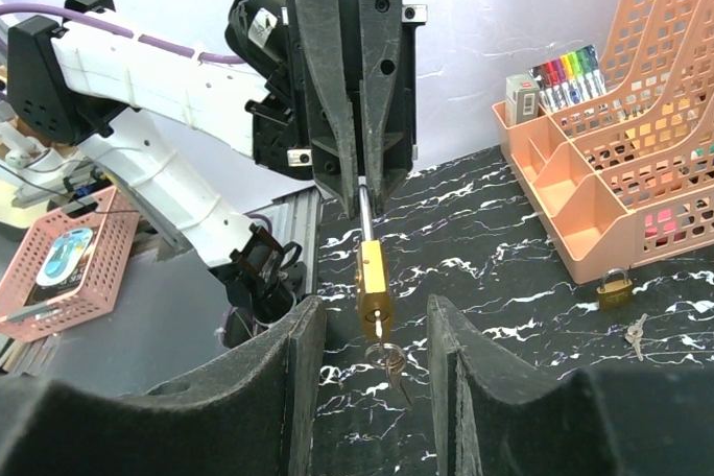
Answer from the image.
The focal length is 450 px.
Question: Lateral shift needed to align the end effector with the brass padlock at (614,290)? No need to be exact.
Answer: Right by 10 inches.

Question: Robot, how far forward along the gripper's pointing direction is the brass padlock at (614,290) from your fingertips? No need to be exact.
Answer: 8 inches.

